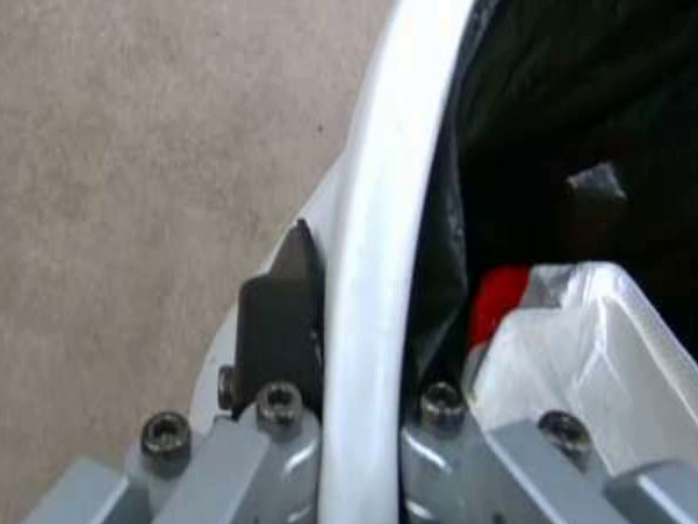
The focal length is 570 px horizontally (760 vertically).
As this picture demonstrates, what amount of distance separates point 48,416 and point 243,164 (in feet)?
0.975

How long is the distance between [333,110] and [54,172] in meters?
0.349

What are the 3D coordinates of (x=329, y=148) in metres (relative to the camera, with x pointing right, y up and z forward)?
(-0.026, 0.103, 0.693)

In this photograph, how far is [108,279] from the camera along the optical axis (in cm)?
48.7

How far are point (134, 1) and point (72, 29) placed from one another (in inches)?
3.54

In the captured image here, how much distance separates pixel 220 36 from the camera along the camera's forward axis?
0.703 meters

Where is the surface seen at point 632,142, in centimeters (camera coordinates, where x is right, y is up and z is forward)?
(9.1, 2.9, 20.0)

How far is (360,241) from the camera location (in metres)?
0.105

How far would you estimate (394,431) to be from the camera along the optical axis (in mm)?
99

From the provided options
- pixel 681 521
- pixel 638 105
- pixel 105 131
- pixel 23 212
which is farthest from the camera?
pixel 105 131

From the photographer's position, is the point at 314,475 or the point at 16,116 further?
the point at 16,116

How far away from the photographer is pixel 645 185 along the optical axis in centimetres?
20.7

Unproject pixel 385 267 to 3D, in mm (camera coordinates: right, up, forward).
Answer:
(6, -1, 104)

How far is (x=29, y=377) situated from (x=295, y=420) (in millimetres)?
403

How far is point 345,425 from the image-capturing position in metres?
0.098

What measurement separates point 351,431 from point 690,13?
144 millimetres

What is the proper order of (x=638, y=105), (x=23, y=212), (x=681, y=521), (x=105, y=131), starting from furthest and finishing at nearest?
(x=105, y=131) → (x=23, y=212) → (x=638, y=105) → (x=681, y=521)

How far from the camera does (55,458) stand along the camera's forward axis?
0.400m

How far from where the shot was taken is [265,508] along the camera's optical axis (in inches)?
3.49

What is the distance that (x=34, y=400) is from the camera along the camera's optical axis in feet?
1.348

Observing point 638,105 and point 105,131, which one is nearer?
point 638,105

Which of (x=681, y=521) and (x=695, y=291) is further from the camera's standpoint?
(x=695, y=291)

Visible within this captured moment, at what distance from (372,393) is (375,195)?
0.027 meters
